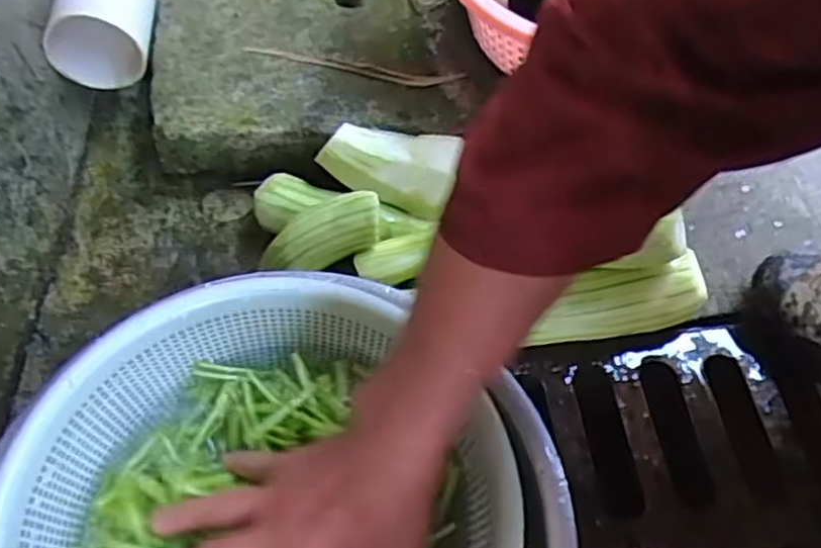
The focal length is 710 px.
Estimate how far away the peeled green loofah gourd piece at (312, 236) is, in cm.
51.4
